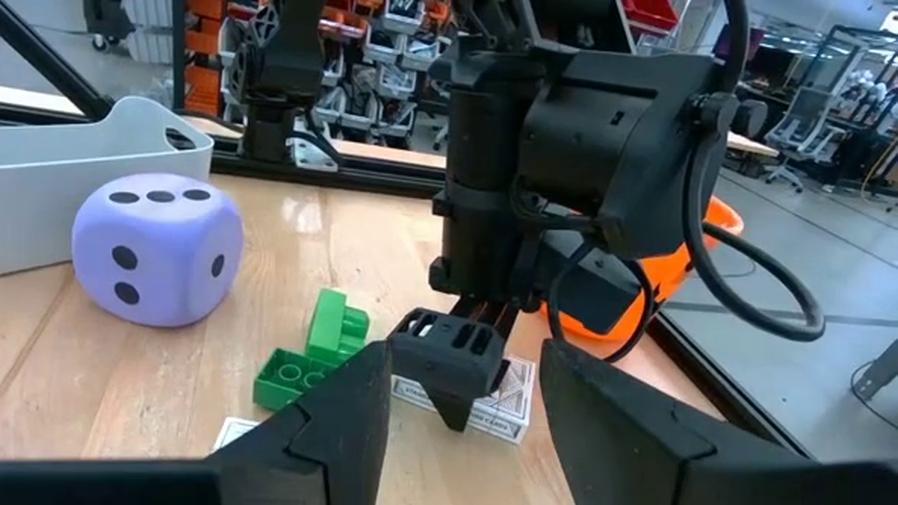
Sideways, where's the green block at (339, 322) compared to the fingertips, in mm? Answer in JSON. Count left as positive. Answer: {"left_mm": 62}
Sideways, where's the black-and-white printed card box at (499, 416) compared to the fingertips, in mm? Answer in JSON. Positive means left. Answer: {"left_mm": -43}
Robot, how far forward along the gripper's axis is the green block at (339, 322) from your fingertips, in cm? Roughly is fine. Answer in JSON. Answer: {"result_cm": 20}
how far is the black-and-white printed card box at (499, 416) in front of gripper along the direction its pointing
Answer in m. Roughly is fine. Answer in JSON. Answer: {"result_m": 0.17}
